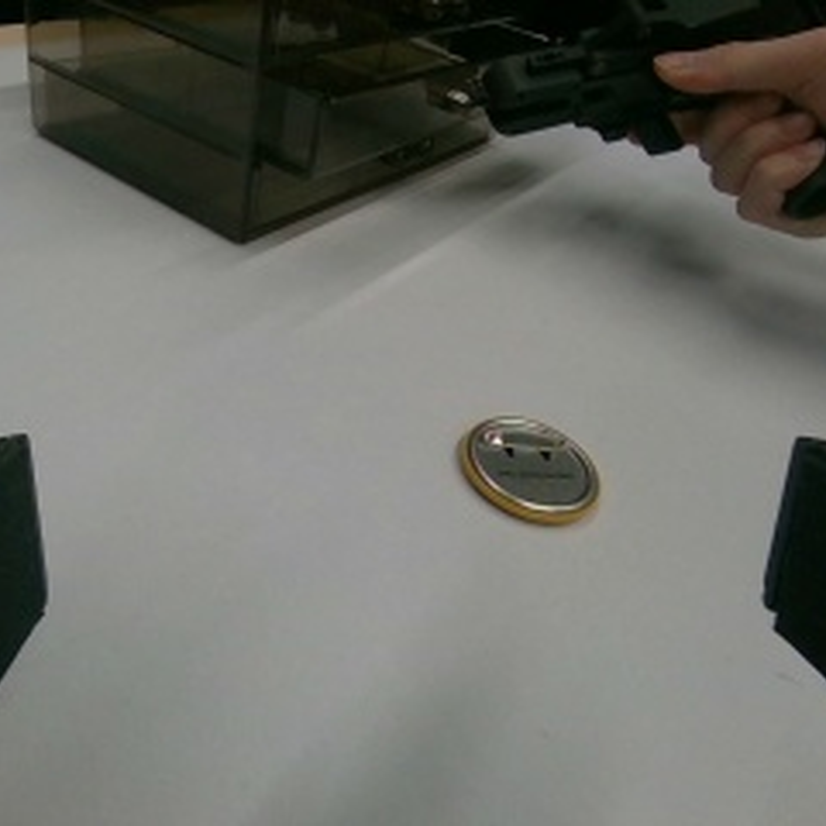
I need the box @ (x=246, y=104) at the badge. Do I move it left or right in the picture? Right
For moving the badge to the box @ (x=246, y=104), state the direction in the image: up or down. Up
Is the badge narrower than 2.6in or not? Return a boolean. True
